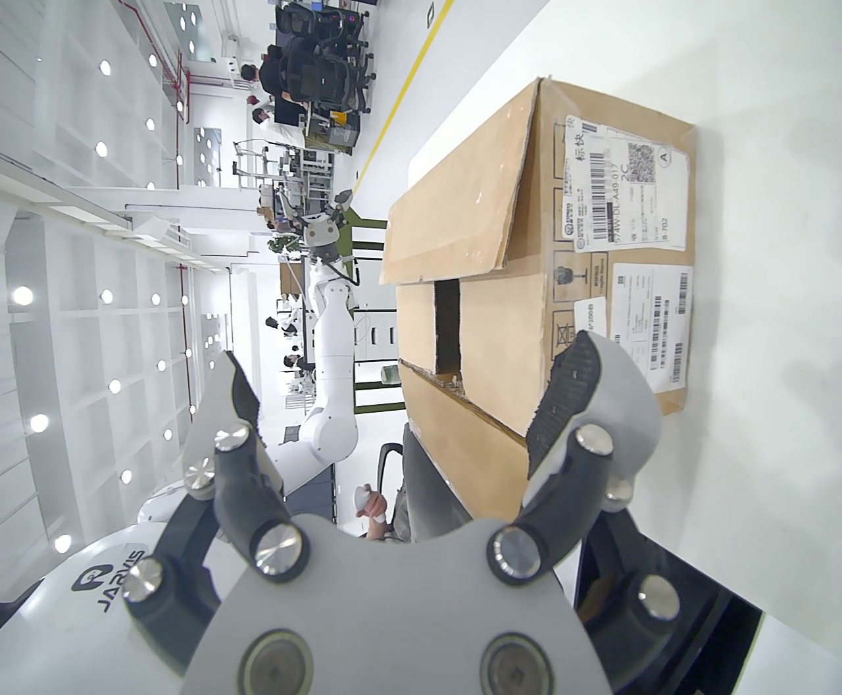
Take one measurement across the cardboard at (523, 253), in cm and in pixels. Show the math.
Physical span ~ 34.8 cm
Opposite edges: (414, 364), (661, 114)
Apparent span = sqrt((661 - 414)**2 + (364 - 114)**2) = 351 px
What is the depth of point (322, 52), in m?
2.957
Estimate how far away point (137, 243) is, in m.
5.620
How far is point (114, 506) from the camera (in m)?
4.768
